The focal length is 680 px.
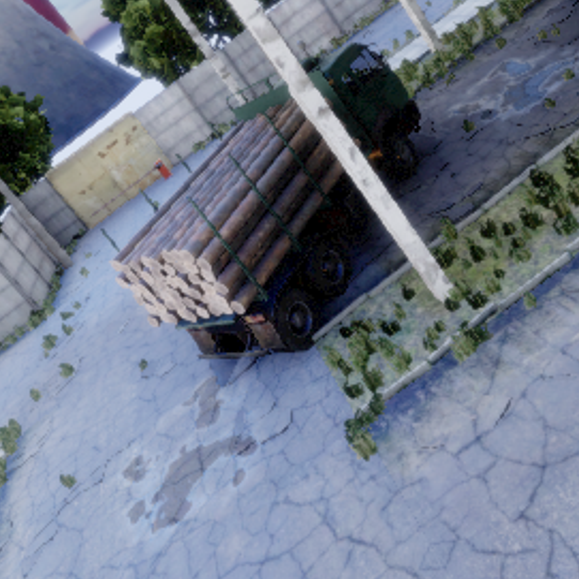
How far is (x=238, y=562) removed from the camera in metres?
11.5

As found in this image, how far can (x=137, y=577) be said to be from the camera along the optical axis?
1266 cm

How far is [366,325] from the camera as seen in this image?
45.1 ft

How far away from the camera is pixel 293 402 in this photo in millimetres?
13670

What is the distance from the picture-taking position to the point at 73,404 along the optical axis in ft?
65.4

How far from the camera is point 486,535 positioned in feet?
30.3

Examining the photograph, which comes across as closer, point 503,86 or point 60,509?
point 60,509

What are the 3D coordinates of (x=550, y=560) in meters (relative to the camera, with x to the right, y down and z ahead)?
(2.84, 2.84, 8.54)

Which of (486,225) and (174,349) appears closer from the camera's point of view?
(486,225)

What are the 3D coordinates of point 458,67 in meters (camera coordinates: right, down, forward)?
(5.66, -7.52, 22.16)

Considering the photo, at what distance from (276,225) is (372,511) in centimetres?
575

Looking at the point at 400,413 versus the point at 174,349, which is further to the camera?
the point at 174,349

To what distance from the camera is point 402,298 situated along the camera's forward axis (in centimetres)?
1406

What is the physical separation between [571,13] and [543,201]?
33.1 feet

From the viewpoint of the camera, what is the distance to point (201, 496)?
43.4 ft

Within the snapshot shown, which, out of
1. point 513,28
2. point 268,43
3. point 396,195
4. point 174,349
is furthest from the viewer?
point 513,28

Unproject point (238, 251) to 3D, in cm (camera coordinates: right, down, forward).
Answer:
(-102, -85, 1344)

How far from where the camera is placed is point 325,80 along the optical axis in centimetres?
1556

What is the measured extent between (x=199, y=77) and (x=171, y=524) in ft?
89.2

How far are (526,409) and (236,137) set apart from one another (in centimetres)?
964

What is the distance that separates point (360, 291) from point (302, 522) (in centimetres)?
539

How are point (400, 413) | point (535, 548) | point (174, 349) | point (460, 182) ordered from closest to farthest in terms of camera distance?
point (535, 548) → point (400, 413) → point (460, 182) → point (174, 349)

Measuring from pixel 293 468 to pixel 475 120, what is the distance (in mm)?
10701
